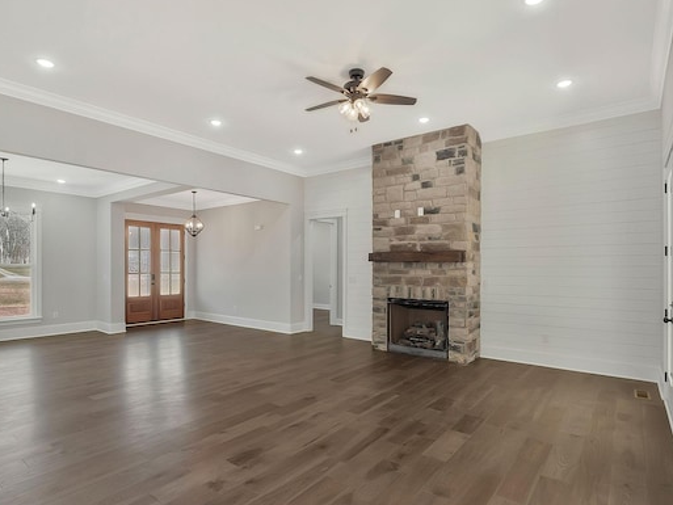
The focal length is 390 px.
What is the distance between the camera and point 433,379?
4.71 metres

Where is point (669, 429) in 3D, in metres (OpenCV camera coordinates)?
(2.73, 1.46, 3.40)

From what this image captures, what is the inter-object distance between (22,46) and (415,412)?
4659mm

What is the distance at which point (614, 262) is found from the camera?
4.89 metres

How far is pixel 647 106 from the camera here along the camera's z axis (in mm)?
4705

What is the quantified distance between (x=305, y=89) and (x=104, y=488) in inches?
150

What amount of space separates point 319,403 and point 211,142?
409 cm

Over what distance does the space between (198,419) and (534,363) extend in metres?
4.30

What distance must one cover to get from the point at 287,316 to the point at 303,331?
453 mm

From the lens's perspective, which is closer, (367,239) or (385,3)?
(385,3)

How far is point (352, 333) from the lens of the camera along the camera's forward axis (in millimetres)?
7226

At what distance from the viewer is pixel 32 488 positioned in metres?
2.33

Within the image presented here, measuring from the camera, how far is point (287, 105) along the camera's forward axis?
457 centimetres

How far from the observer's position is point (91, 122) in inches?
177

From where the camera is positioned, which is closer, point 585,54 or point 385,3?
point 385,3

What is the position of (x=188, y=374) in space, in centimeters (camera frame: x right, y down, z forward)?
(-185, 151, 482)

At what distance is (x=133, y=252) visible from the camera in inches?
347

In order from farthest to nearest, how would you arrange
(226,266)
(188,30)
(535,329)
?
(226,266) → (535,329) → (188,30)

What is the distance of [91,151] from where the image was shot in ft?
14.8

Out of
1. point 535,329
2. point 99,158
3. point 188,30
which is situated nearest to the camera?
point 188,30

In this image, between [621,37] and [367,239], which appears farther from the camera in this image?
[367,239]

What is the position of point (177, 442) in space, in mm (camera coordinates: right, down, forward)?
(-1224, 1459, 2975)

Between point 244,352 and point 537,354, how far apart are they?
4.16 meters
